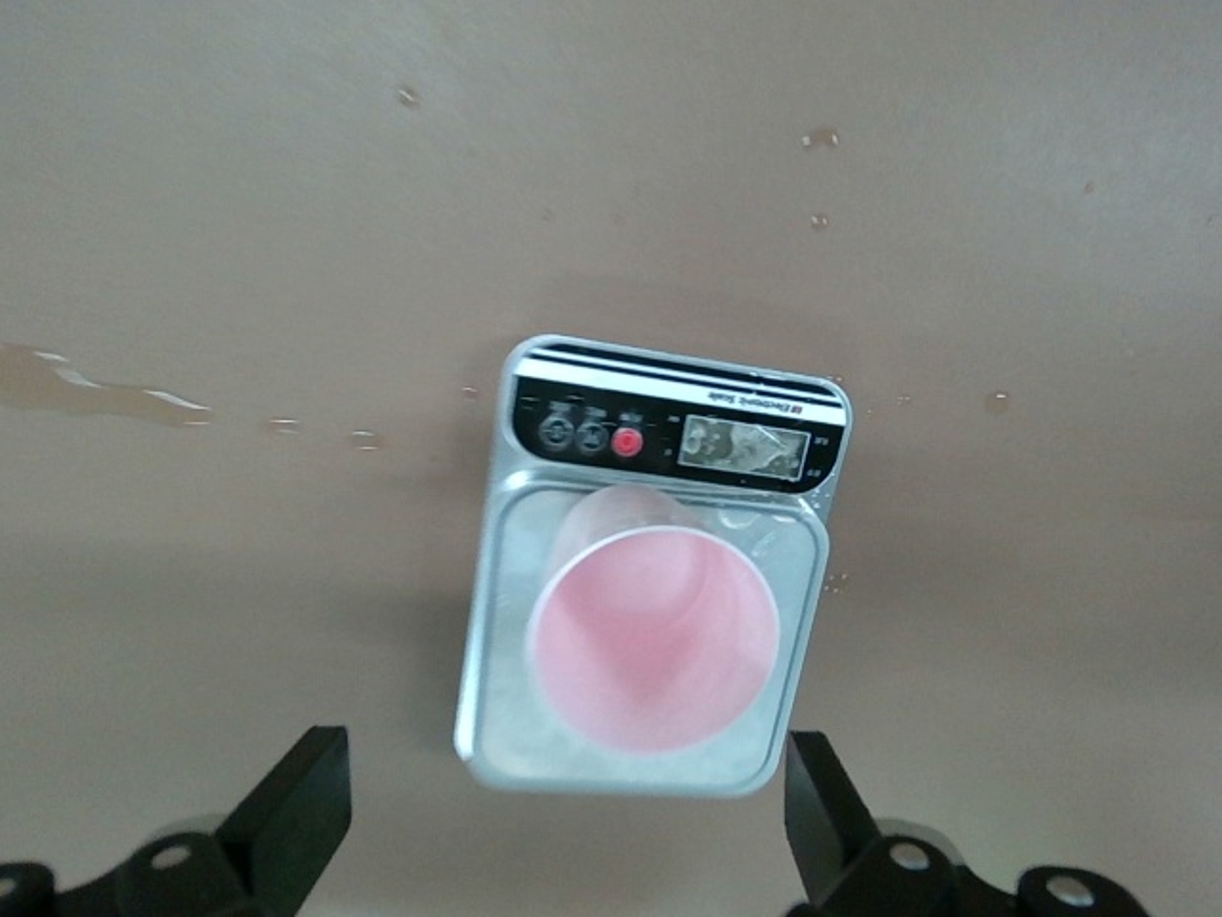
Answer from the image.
- the scale measured width: 0.14 m.
- the cup observed depth: 0.32 m.
- measured distance the cup @ [655, 629] to the scale @ [718, 457]: 0.08 m.
- the scale z distance from camera: 0.31 m.
